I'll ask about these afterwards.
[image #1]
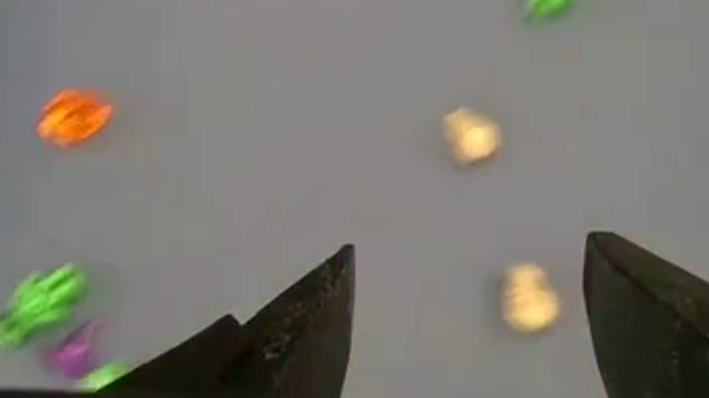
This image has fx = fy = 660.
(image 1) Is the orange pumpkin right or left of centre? left
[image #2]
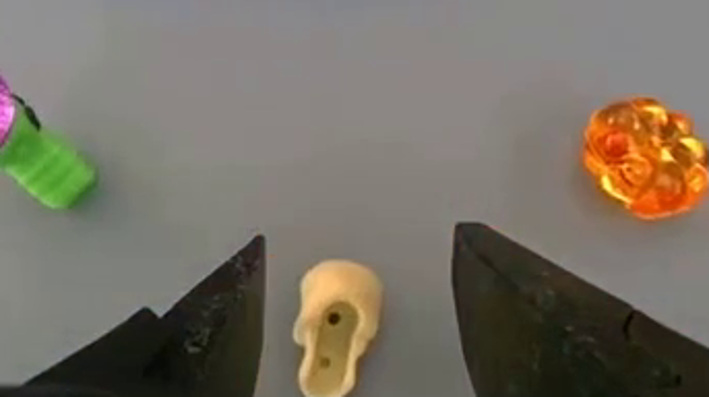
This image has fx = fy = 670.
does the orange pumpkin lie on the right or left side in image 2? right
